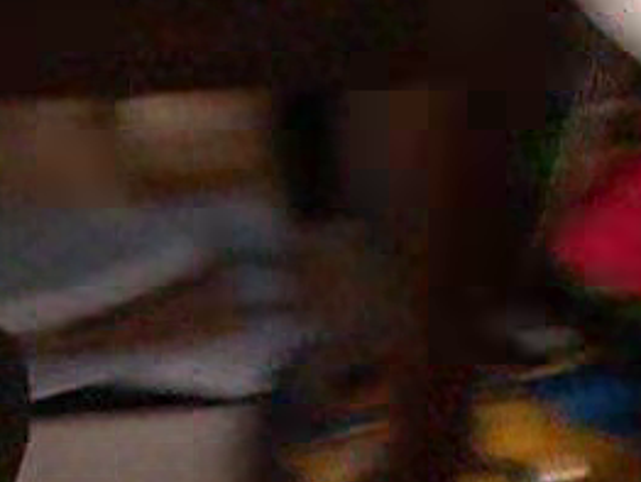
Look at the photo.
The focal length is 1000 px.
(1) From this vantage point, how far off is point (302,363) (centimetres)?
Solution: about 94.3cm
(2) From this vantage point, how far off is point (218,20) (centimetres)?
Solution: about 44.3cm
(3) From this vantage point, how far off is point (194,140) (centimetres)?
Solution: about 94.4cm
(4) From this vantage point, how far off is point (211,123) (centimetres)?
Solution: about 95.4cm
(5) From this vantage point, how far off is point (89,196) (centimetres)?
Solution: about 90.9cm
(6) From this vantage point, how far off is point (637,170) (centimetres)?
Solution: about 87.9cm
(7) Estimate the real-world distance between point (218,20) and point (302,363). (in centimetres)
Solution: about 54.4cm
